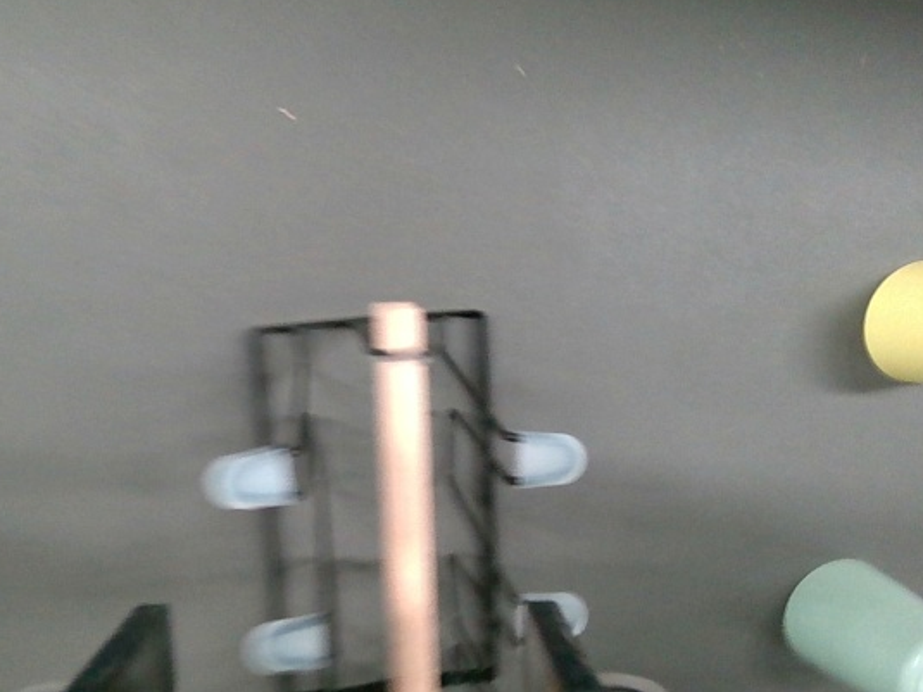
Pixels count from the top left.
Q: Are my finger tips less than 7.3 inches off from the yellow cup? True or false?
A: false
